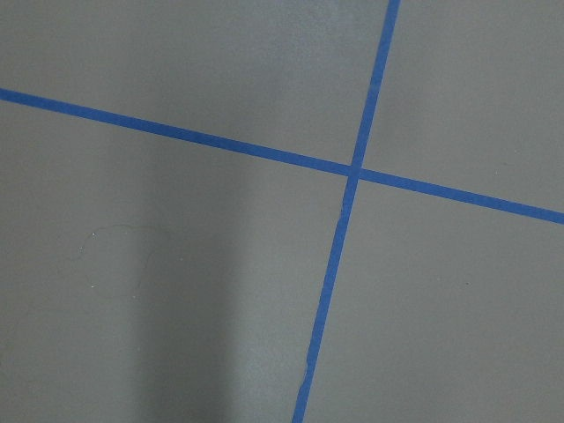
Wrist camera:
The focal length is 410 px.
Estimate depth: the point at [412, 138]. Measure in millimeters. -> I'd say 377mm.
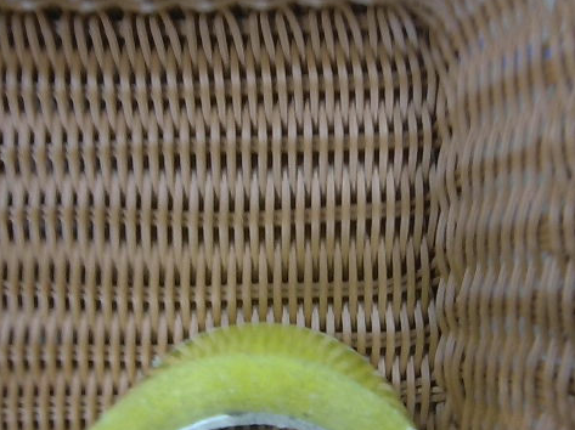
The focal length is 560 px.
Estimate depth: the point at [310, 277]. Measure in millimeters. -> I'd say 197mm.
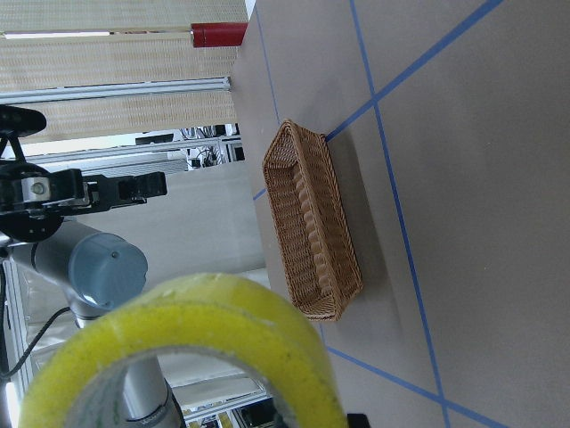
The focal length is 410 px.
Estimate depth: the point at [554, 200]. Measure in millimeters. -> I'd say 330mm.
